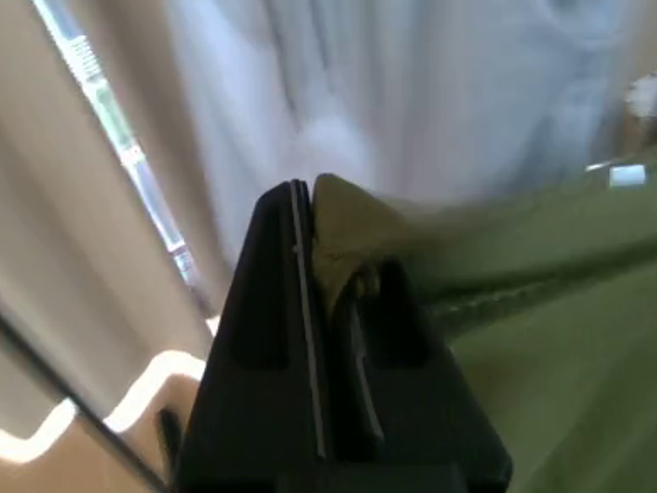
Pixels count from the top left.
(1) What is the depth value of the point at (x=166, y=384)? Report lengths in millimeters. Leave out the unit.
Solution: 1094
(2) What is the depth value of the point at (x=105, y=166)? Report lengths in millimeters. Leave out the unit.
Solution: 704
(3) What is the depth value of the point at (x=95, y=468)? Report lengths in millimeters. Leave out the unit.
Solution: 1029
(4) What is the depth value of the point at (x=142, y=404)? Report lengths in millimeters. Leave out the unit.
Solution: 1069
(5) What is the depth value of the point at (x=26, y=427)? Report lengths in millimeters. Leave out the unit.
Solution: 1052
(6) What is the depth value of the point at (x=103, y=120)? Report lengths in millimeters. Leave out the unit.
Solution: 649
